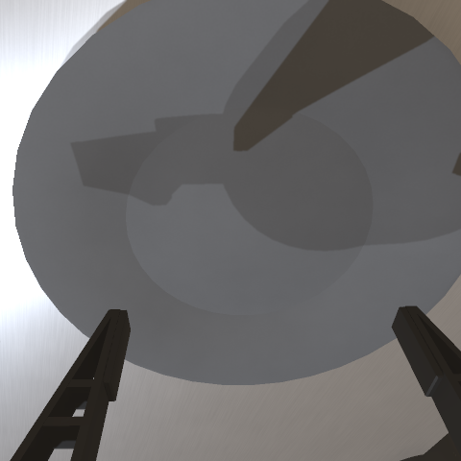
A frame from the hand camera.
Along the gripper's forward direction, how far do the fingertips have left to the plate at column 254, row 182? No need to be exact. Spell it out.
seven centimetres
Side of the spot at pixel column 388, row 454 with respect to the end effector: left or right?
right
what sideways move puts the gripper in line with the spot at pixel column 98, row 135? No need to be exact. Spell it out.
left by seven centimetres
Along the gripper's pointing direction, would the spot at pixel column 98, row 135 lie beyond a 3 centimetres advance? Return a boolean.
true
